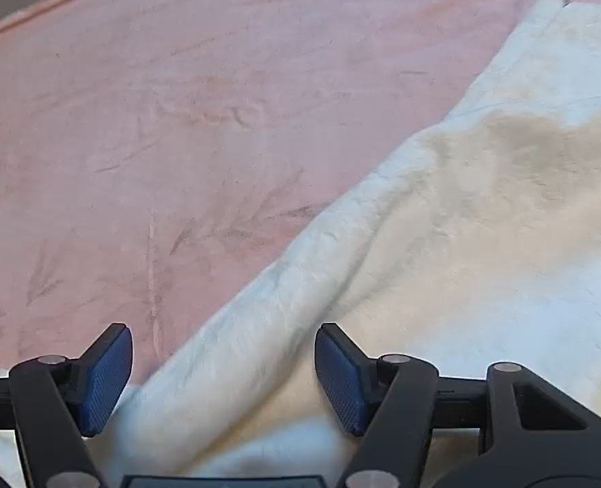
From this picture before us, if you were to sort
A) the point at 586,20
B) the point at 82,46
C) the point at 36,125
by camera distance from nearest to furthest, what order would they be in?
the point at 586,20, the point at 36,125, the point at 82,46

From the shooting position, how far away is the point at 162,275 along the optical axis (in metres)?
0.23

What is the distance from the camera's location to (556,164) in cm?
17.4

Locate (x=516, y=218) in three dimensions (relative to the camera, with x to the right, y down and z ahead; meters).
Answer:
(0.078, -0.008, 0.171)

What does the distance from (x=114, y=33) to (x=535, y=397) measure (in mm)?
438

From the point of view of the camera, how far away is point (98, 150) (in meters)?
0.30

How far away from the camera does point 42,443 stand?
0.06m

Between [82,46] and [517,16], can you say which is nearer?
[517,16]

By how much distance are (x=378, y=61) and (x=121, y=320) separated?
0.20 m

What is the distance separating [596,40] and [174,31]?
1.006 ft

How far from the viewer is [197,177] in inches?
10.33

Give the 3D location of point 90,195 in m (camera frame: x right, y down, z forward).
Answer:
(-0.122, -0.028, 0.279)

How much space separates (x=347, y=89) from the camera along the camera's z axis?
27.1cm

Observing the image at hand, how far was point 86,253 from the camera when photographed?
25.3cm

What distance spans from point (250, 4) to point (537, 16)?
21.5 centimetres

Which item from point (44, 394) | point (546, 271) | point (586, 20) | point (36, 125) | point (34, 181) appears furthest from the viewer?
point (36, 125)

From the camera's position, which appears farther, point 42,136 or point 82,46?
point 82,46

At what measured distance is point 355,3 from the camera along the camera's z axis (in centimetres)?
32.4

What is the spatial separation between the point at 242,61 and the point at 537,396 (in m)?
0.28

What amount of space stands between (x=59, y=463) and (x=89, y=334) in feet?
0.57

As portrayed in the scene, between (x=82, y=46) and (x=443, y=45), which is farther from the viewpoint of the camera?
(x=82, y=46)

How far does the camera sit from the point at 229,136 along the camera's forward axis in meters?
0.27

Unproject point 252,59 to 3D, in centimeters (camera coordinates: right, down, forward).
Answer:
(-2.9, -11.9, 31.5)
